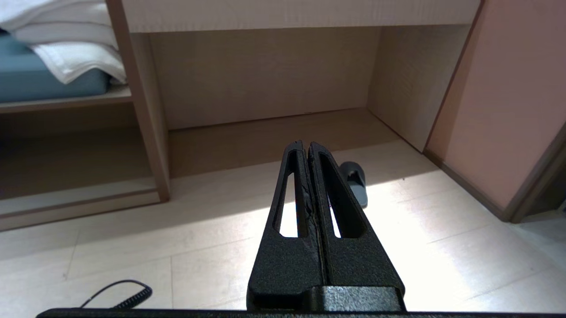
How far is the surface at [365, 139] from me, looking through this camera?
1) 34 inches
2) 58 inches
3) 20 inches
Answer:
2
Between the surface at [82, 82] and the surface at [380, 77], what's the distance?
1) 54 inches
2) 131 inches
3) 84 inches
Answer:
1
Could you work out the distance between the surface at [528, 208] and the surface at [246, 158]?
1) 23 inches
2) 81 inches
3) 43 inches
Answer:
3
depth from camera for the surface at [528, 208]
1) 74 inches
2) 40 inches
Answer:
2
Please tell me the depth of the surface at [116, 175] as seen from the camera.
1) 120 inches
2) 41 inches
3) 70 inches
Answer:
2
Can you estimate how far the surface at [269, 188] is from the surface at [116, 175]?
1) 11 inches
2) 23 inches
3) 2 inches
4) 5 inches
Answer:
2
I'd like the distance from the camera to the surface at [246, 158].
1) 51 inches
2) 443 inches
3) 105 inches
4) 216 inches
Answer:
1
